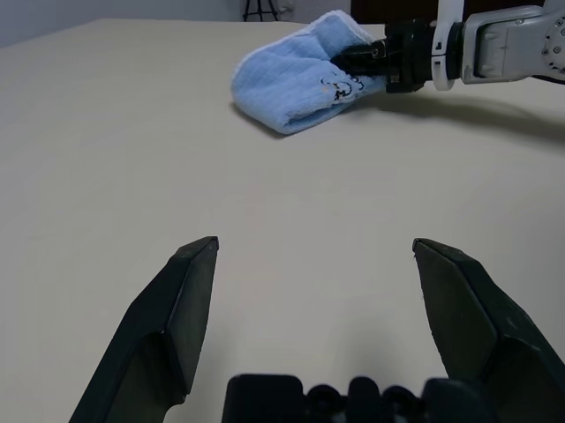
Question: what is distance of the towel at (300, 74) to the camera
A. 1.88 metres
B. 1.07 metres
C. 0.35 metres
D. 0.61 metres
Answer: C. 0.35 metres

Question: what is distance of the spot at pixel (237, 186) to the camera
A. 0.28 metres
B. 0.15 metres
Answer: A. 0.28 metres

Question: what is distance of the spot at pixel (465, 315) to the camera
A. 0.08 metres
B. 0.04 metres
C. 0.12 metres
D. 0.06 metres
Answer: A. 0.08 metres

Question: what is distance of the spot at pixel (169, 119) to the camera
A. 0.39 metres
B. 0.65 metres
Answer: A. 0.39 metres

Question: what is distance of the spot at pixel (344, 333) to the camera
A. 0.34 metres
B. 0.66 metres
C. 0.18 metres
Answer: C. 0.18 metres

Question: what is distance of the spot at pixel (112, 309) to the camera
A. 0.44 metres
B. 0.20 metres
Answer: B. 0.20 metres

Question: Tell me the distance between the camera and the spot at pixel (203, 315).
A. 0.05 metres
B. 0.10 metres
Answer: B. 0.10 metres

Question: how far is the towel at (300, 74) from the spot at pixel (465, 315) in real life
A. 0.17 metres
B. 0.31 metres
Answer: B. 0.31 metres

